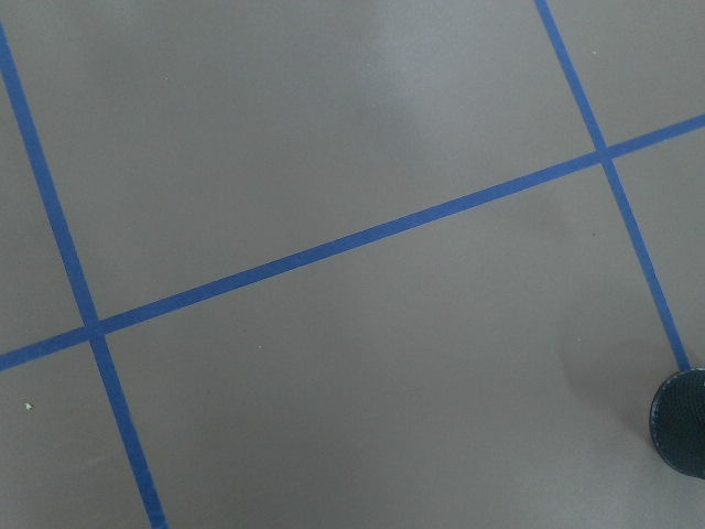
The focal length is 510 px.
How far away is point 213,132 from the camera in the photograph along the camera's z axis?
367 millimetres

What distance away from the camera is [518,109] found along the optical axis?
402 millimetres

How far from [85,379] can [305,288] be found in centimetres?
15.9

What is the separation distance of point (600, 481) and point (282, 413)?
0.800ft

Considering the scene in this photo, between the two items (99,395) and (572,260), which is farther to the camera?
(572,260)

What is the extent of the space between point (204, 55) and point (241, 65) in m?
0.027

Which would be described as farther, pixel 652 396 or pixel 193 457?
pixel 652 396

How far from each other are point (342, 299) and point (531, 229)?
0.513 feet

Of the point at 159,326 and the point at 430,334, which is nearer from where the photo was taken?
the point at 159,326

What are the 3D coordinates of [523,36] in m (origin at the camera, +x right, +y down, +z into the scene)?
(0.137, -0.184, 0.408)

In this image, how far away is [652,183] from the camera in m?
0.412

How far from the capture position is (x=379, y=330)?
37.1cm

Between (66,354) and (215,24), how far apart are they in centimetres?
25.5

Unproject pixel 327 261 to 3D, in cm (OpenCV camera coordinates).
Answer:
(-1.8, -0.4, 37.0)

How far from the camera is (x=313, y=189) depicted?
14.71 inches

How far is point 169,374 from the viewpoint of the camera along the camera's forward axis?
0.348 m

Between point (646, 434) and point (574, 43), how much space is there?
1.032 feet

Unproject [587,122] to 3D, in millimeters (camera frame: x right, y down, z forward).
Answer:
(188, -115, 409)

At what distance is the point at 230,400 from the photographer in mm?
352

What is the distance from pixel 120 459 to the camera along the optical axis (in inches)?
13.35

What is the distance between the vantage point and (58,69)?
356 mm
